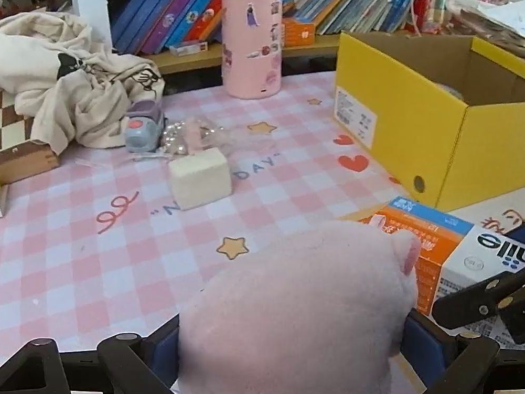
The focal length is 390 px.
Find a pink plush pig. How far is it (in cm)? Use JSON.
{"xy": [299, 310], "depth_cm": 10.9}
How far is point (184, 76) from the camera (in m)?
0.570
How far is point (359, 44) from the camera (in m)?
0.401
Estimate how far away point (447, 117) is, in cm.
31.0
